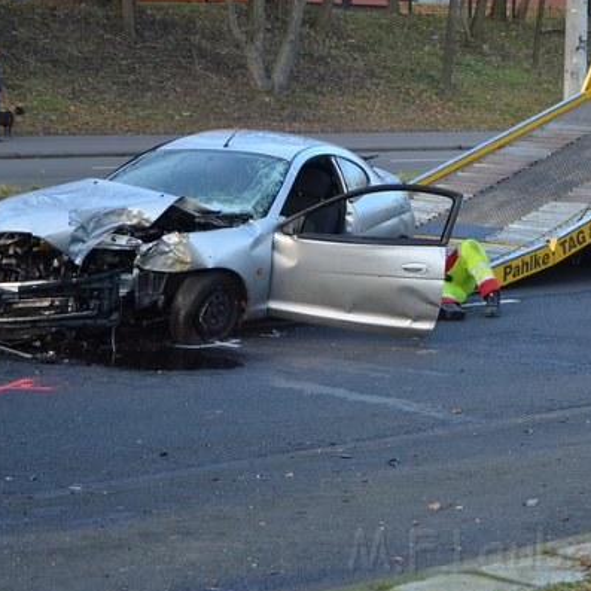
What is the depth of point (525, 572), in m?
5.594
